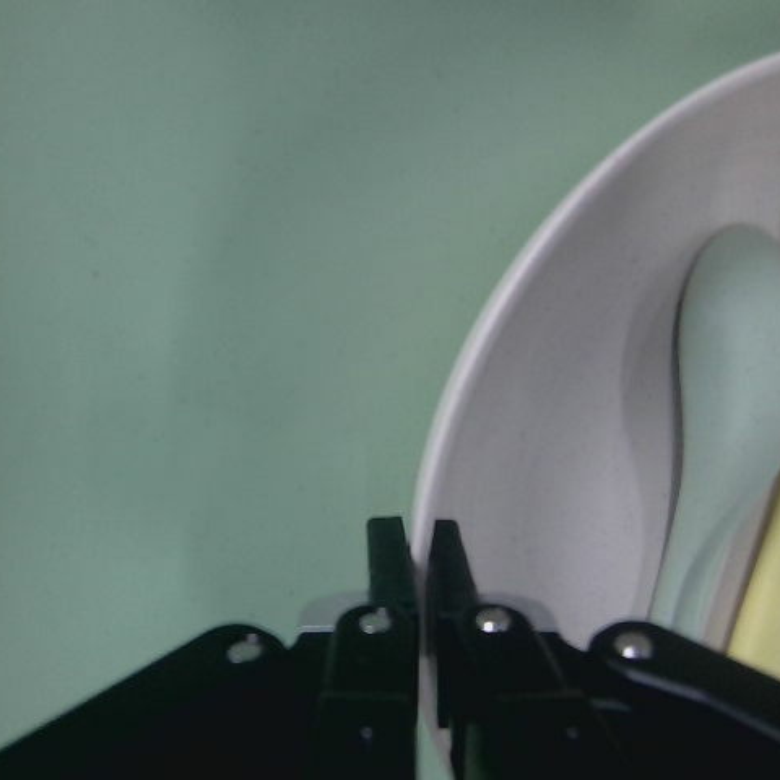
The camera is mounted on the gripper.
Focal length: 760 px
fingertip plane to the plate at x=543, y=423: 0.008 m.
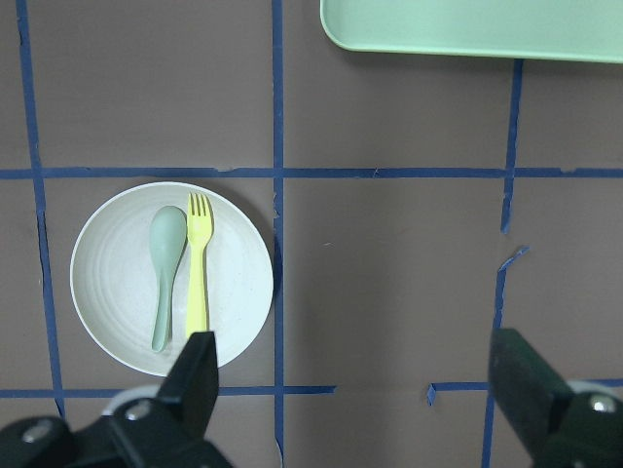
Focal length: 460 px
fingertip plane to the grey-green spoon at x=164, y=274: 0.287 m.
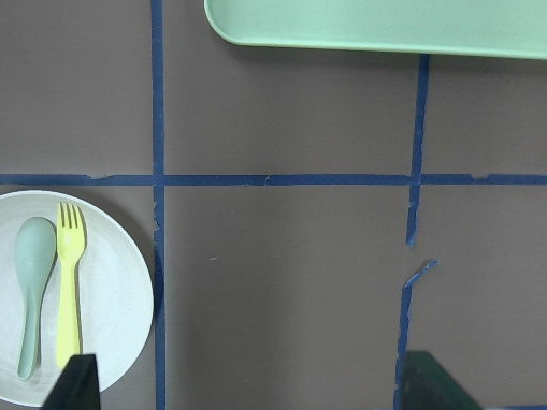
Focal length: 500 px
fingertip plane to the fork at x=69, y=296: 0.282 m.
